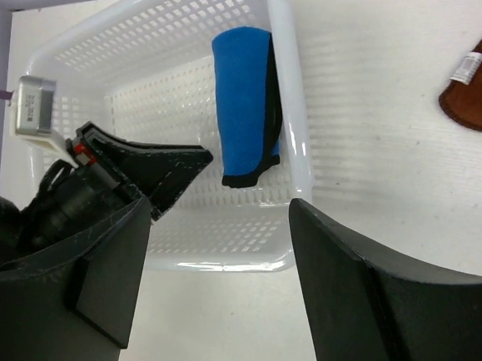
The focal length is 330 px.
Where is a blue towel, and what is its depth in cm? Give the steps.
Pixel: (247, 95)
Edges: (242, 27), (255, 185)
Size in the image = √((255 − 242)² + (185 − 27)²) = 159 px
Real size ≈ 15.8 cm
Depth = focal length × real size / size in the image = 330 × 15.8 / 159 = 32.8 cm
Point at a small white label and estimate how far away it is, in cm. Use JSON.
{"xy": [464, 74], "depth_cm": 26.7}
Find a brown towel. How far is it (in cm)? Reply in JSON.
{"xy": [460, 101], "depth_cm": 26.7}
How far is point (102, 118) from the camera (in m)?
0.478
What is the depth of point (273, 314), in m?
0.357
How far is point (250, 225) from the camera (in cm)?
34.1
